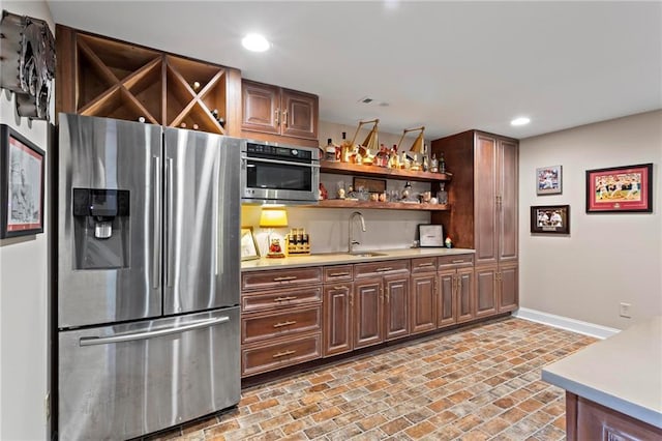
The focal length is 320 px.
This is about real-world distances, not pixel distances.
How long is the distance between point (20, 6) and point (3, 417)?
5.30 feet

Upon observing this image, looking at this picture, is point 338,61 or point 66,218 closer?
point 66,218

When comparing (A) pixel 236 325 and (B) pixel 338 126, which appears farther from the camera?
(B) pixel 338 126

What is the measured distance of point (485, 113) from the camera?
3.45m

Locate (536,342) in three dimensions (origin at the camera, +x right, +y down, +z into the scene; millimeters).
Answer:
(2269, 1343, 3541)

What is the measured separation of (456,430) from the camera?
205cm

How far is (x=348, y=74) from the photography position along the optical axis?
2549 mm

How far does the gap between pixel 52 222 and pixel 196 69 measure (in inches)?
56.3

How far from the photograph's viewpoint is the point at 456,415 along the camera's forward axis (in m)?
2.21

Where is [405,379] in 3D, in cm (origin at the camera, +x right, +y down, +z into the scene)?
(63, 134, 270)

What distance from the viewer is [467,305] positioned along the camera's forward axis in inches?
156

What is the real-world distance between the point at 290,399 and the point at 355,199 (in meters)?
2.13

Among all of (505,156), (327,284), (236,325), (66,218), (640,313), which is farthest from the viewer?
(505,156)

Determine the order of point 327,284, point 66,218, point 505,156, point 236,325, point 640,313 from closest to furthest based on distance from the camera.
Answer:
point 66,218 < point 236,325 < point 327,284 < point 640,313 < point 505,156

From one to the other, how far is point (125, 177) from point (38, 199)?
0.45 m

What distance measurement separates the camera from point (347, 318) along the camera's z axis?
2992 mm

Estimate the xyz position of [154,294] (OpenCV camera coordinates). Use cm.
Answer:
(-108, 45, 196)

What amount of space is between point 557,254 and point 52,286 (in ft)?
16.5

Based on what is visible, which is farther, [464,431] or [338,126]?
[338,126]

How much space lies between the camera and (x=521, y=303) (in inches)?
177

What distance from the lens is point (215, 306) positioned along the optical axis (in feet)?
7.11

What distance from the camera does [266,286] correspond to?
8.39 ft

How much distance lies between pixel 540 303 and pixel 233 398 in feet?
13.3
